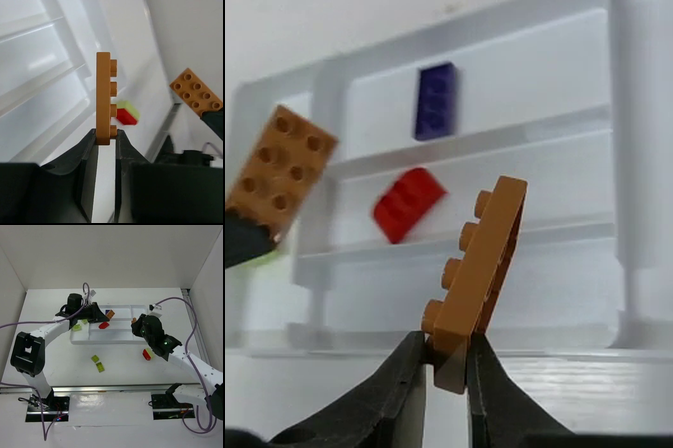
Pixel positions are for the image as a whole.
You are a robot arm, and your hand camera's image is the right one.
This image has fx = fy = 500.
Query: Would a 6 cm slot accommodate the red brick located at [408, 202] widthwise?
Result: yes
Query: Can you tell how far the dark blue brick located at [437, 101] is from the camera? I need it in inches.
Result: 16.3
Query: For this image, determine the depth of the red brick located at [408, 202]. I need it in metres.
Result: 0.403
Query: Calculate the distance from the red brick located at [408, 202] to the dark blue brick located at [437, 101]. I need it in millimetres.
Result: 90
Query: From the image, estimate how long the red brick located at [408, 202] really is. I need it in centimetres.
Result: 6.2
